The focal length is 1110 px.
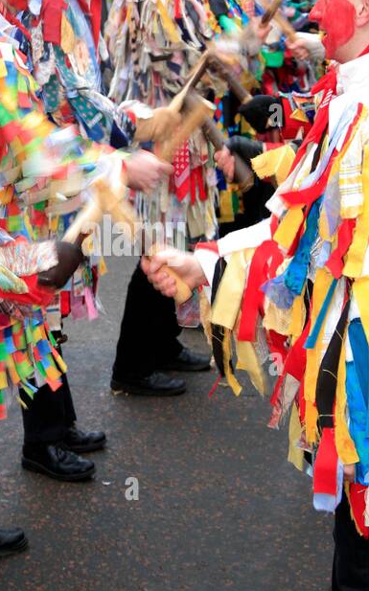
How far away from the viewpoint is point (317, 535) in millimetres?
3976

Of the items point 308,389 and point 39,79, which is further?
point 39,79

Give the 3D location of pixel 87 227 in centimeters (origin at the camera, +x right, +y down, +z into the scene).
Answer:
(-23, -16, 264)

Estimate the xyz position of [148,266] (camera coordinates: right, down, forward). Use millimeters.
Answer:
(-91, -72, 2768)

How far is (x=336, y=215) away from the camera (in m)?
2.43

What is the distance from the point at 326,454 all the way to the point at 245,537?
1.57 metres

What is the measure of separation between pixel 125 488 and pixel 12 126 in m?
1.75

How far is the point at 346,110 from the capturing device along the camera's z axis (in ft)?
8.22

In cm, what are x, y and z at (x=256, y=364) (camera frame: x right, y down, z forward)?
(18, 17, 272)

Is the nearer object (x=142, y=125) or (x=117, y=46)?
(x=142, y=125)

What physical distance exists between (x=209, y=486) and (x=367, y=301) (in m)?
2.16

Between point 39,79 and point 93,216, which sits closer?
point 93,216

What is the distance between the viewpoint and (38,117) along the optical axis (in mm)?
3120

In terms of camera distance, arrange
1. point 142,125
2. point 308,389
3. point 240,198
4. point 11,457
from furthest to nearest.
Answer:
1. point 240,198
2. point 11,457
3. point 142,125
4. point 308,389

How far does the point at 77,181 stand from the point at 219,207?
369 cm

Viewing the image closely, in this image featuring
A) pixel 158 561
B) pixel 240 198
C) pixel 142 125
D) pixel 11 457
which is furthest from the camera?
pixel 240 198

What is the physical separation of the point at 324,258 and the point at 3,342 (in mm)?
1370

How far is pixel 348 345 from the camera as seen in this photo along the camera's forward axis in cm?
243

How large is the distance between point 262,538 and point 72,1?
7.08 ft

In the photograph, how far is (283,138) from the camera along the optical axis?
6118 millimetres

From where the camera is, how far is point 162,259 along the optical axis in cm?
276

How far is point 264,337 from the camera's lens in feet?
9.07

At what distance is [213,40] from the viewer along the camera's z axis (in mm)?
5282
